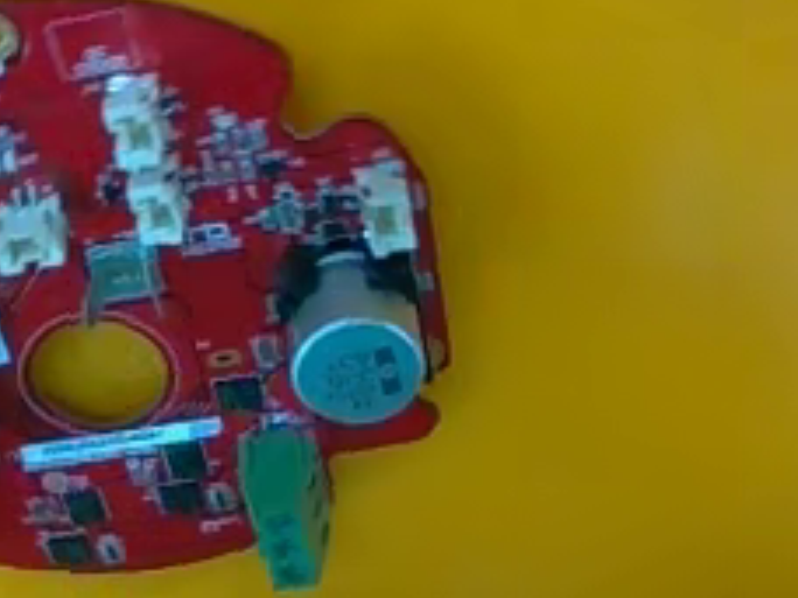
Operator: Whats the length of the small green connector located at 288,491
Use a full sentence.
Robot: The longest measurement of the small green connector located at 288,491 is around 0.8 inches.
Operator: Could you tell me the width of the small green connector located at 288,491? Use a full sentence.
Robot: The span of the small green connector located at 288,491 from edge to edge is 0.4 inches.
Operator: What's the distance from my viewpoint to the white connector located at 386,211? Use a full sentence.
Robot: The distance between the camera and the white connector located at 386,211 comes out to 6.4 inches.
